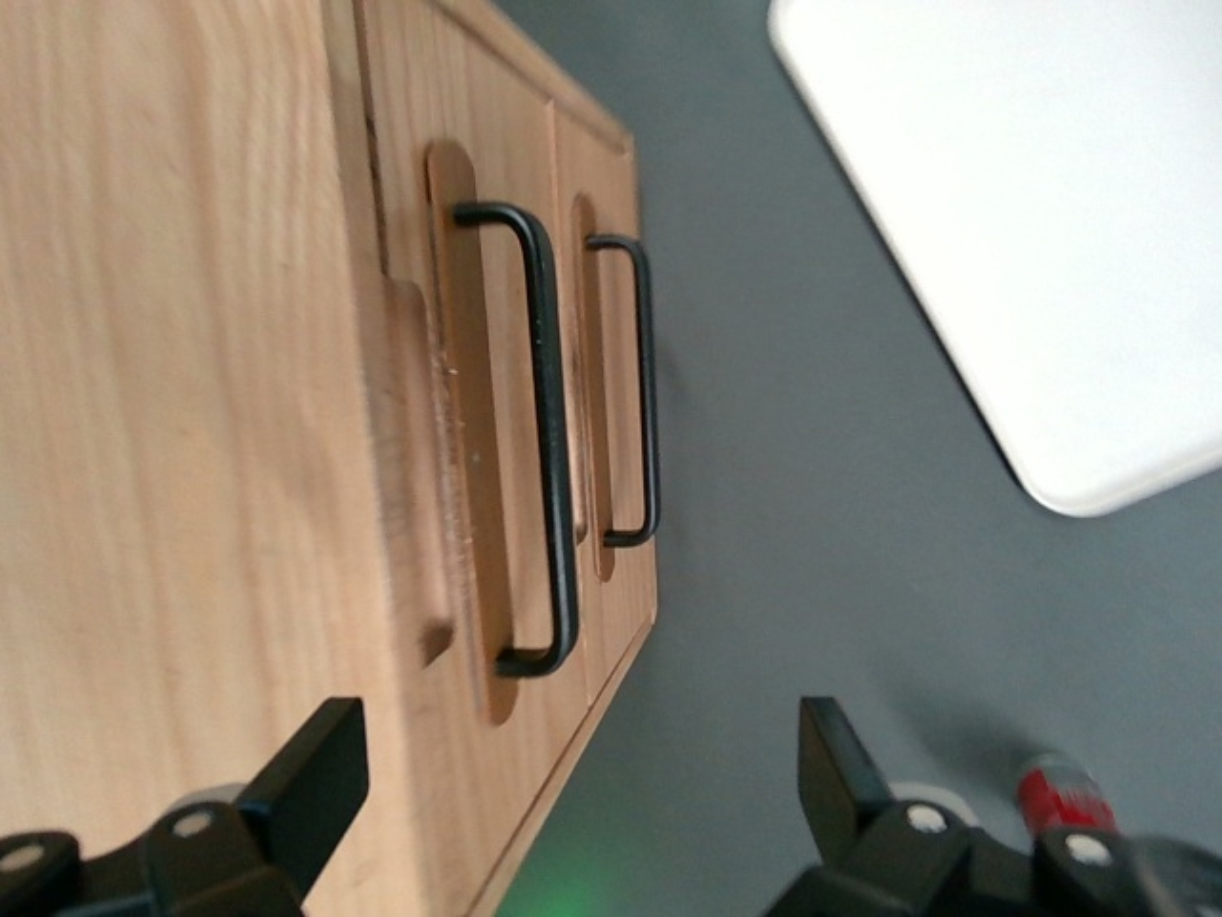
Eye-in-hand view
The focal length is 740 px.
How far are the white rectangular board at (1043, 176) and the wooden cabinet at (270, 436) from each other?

0.46 m

